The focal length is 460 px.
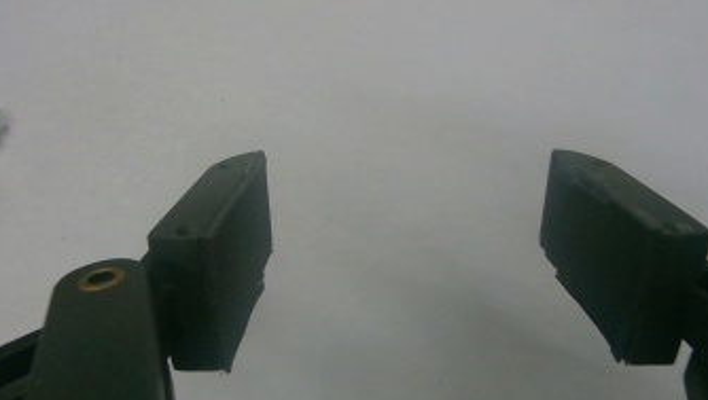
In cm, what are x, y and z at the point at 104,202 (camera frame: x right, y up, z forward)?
(-8.2, -0.1, 15.5)

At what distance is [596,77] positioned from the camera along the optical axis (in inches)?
6.63

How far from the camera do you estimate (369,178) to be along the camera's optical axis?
0.15 metres

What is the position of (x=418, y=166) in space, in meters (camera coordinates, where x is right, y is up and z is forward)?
(0.022, 0.011, 0.154)

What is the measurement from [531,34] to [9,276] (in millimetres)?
202

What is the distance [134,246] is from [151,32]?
10.2 centimetres

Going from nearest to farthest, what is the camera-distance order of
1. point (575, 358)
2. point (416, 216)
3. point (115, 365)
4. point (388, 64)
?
point (115, 365) → point (575, 358) → point (416, 216) → point (388, 64)

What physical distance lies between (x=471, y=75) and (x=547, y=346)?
0.331 feet

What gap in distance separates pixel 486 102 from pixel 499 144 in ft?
0.06

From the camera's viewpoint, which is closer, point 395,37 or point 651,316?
point 651,316

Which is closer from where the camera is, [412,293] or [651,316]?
[651,316]

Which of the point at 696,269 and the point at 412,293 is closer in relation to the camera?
the point at 696,269

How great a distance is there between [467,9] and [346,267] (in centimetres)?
12.6

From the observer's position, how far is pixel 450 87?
170 millimetres

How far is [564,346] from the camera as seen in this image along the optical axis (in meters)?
0.12

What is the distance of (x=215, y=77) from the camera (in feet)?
0.59

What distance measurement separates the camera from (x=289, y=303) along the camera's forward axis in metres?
0.13

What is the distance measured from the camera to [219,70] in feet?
0.60

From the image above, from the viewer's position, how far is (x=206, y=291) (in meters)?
0.07

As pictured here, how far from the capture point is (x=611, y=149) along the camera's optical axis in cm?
15.2

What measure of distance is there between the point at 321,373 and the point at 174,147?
0.09 metres

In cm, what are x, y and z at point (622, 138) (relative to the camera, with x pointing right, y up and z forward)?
(9.3, 2.1, 15.4)

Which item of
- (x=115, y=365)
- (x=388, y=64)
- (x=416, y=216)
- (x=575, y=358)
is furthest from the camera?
(x=388, y=64)
